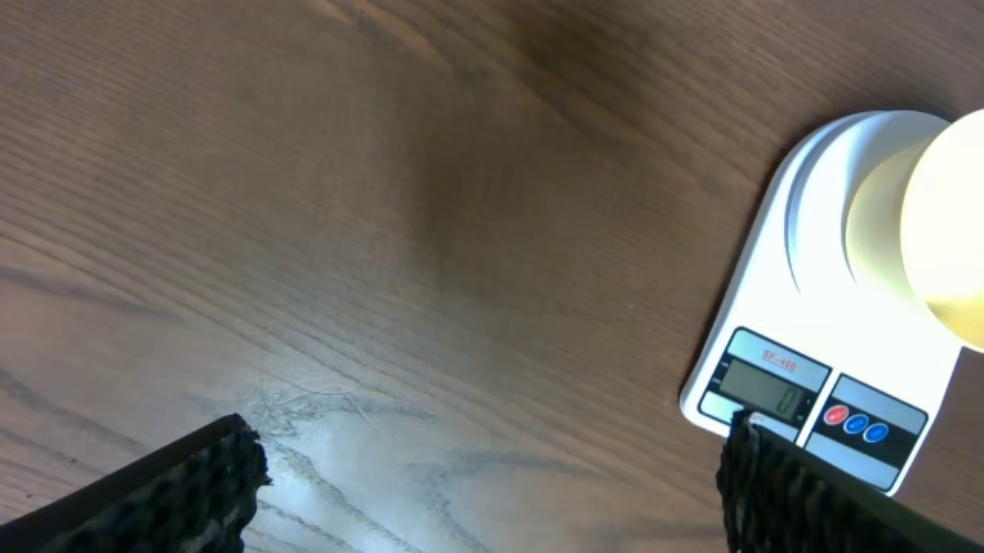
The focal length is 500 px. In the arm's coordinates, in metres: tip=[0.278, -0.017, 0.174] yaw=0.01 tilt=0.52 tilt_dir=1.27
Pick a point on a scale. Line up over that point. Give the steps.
Scale: pixel (824, 355)
Where the gripper would land: (436, 351)
Offset right in the picture ≈ 0.224 m
Offset up in the picture ≈ -0.002 m
Picture right, in the arm's axes = (cos(yaw), sin(yaw)) = (cos(0.01), sin(0.01)) = (1.000, 0.010)
Picture up, in the arm's axes = (-sin(yaw), cos(yaw)) = (-0.010, 1.000)
Move = offset right × picture right + offset up × picture up = 0.224 × (1.000, 0.010) + (-0.002) × (-0.010, 1.000) = (0.224, 0.000) m
Goal = tip + move = (0.278, -0.017) + (0.224, 0.000) = (0.502, -0.017) m
Distance to move = √(0.224² + 0.000²) = 0.224 m
Already lined up (within 0.02 m)? 0.224 ≥ 0.02, so no
